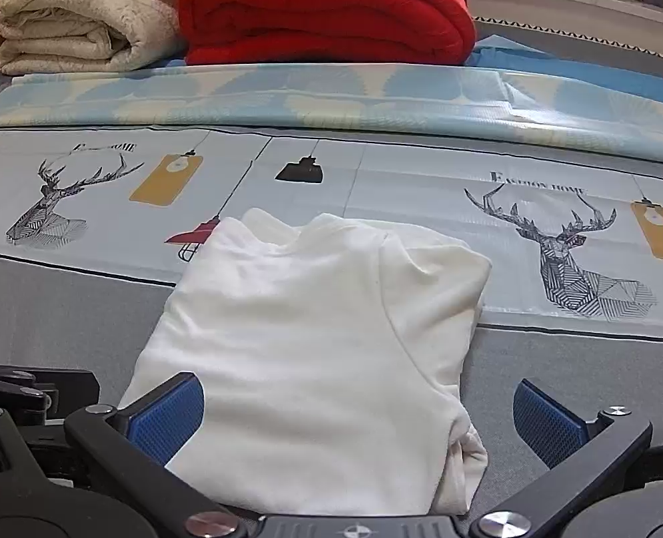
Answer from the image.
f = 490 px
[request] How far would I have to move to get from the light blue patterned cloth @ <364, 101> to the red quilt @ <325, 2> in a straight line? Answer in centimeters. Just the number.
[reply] 22.4
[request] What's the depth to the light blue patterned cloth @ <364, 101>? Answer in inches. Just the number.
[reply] 29.0
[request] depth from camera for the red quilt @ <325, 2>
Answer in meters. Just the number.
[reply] 0.788
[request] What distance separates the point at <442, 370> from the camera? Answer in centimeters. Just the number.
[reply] 30.6
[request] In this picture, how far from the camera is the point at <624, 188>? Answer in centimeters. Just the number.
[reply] 56.1
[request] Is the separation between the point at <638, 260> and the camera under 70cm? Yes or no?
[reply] Yes.
